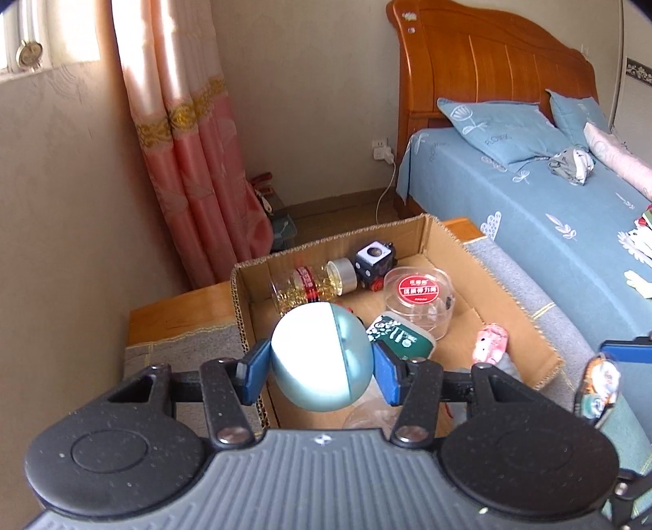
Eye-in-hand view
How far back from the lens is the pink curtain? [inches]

About 20.0 inches

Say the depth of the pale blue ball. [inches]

About 5.2 inches

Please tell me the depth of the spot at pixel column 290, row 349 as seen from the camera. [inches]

About 5.3 inches

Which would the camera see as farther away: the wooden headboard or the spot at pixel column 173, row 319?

The wooden headboard

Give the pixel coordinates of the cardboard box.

column 431, row 234

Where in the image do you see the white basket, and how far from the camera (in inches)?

I can't see the white basket here.

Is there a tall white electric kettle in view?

No

